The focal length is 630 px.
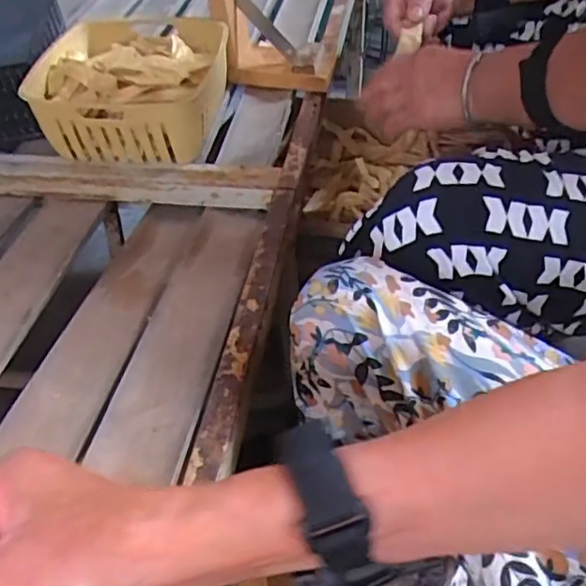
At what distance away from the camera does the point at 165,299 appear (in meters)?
0.493

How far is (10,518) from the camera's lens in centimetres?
24.5

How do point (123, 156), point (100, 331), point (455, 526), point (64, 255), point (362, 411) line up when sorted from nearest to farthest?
point (455, 526) < point (362, 411) < point (100, 331) < point (64, 255) < point (123, 156)

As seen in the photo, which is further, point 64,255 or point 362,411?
point 64,255

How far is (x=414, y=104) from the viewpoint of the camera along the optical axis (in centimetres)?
58.1

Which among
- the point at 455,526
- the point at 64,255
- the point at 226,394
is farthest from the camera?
the point at 64,255

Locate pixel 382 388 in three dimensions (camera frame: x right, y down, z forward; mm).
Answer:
(53, 56, 373)

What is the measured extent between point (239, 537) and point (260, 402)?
0.627 m

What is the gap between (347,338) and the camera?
1.275ft

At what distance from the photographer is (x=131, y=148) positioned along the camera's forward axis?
0.618 m

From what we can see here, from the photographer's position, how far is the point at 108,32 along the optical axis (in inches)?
27.26

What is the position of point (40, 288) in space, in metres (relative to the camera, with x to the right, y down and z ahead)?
(-0.203, -0.004, 0.514)

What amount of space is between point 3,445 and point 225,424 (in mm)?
141

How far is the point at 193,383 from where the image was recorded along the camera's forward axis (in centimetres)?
42.9

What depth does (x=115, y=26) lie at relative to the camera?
2.273 feet

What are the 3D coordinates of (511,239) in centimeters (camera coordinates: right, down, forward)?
(15.2, -3.8, 43.7)

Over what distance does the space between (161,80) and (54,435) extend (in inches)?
14.09

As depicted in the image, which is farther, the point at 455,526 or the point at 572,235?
the point at 572,235

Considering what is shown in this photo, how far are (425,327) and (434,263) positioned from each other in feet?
0.256

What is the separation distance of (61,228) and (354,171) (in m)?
0.406

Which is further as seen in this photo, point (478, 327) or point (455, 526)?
point (478, 327)

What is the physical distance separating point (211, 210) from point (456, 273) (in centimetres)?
24.6

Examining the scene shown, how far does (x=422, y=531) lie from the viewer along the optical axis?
24.9 cm
